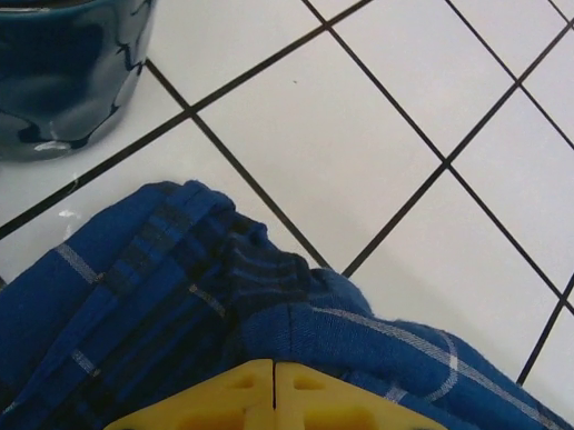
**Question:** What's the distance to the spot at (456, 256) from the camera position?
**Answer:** ~0.227 meters

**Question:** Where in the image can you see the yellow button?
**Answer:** not in the image

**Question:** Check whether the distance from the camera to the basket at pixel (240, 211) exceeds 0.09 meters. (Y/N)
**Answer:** not visible

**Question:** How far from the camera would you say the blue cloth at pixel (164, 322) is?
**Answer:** ~0.139 meters

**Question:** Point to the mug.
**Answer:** (30, 56)

